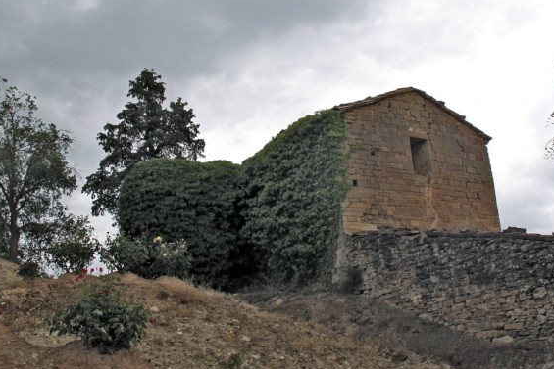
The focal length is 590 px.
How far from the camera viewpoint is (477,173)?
17.9 metres

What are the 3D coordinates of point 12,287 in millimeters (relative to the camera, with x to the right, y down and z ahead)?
(-5399, 2098, 12069)

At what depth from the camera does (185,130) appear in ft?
91.5

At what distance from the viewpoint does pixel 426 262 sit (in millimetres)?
12944

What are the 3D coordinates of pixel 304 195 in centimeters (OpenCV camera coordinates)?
(78, 30, 1650)

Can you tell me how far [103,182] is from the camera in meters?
26.5

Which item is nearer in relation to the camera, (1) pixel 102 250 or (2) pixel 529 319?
(2) pixel 529 319

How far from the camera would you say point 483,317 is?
1147 cm

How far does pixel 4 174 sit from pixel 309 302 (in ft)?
46.5

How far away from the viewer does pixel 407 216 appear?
633 inches

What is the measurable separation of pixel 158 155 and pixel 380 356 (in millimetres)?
17942

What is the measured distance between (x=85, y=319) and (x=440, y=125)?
517 inches

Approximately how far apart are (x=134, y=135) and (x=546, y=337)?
68.3ft

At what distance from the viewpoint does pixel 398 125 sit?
17024 millimetres

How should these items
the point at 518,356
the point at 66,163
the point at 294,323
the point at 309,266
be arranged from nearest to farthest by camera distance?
1. the point at 518,356
2. the point at 294,323
3. the point at 309,266
4. the point at 66,163

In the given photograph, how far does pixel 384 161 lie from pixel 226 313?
21.6 feet

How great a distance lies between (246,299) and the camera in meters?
15.5

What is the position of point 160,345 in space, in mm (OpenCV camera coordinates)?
(-1966, 2710, 9963)

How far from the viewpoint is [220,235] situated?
18.6 m

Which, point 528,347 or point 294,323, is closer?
point 528,347

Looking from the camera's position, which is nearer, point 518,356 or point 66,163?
point 518,356

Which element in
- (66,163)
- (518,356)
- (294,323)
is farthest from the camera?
(66,163)

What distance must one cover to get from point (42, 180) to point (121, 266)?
8.65m
